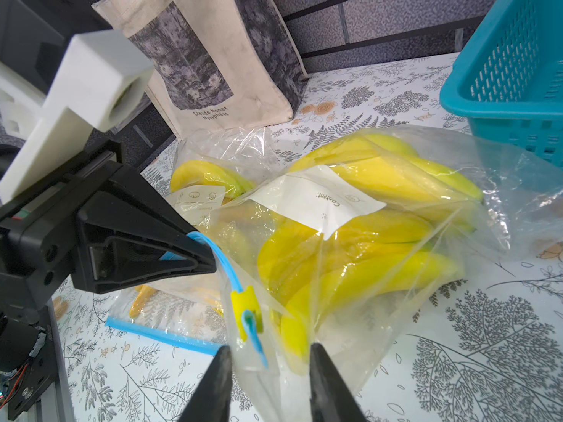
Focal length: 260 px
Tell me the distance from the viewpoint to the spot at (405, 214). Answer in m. 0.191 meters
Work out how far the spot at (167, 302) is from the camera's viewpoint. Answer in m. 0.346 meters
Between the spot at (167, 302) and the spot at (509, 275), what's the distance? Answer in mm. 371 millimeters
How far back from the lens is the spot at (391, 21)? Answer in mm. 489 millimeters
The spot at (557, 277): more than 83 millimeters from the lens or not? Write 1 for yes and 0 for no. 1
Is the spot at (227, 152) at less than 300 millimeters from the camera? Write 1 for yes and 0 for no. 0
